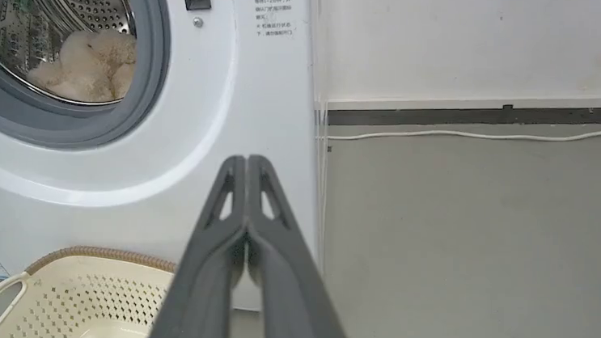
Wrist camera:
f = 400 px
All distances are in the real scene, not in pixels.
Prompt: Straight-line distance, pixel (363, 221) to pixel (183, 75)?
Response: about 50.0cm

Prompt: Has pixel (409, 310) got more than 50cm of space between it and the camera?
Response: yes

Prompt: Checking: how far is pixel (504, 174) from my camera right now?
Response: about 85.8cm

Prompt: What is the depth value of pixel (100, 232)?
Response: about 51.5cm

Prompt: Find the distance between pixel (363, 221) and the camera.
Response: about 77.7cm

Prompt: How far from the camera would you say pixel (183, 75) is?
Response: about 37.6cm

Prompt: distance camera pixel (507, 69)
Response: about 89.0cm

